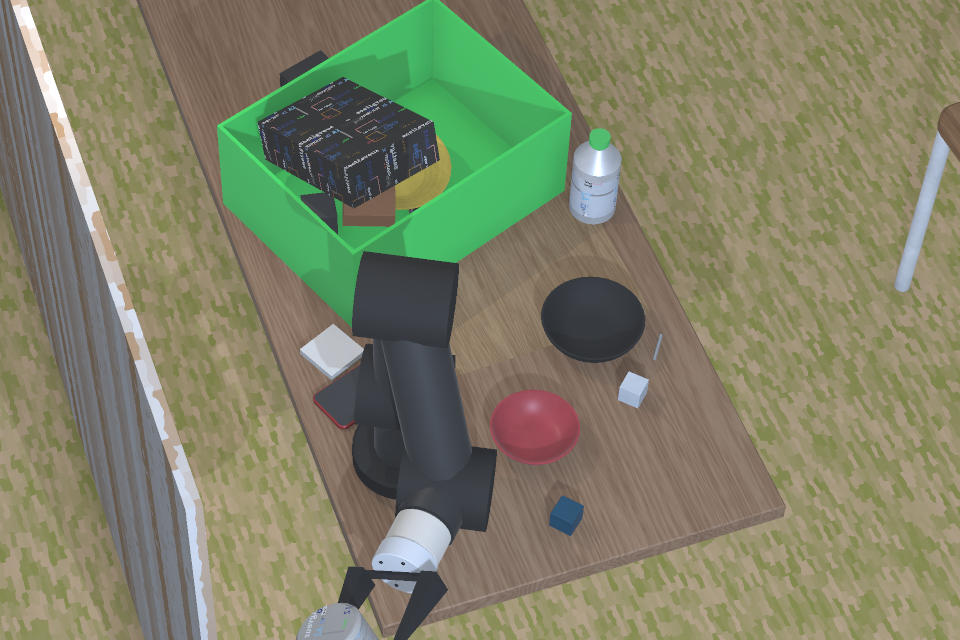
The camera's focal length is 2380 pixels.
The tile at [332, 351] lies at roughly 3.3m from the camera.
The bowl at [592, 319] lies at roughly 3.4m from the camera.
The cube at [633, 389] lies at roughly 3.2m from the camera.
